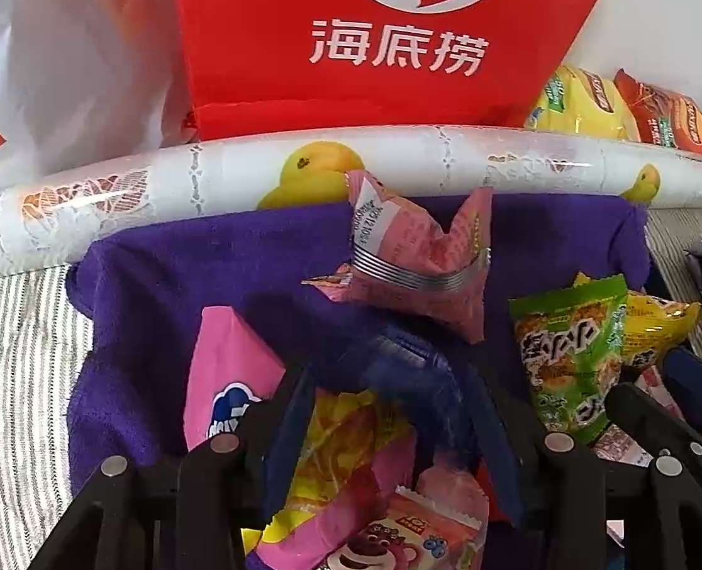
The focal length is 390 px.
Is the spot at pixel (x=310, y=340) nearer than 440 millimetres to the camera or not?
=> Yes.
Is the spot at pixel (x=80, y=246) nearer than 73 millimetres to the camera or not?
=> No.
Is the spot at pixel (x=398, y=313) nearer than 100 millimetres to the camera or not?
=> No.
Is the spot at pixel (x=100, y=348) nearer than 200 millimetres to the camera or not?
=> Yes.
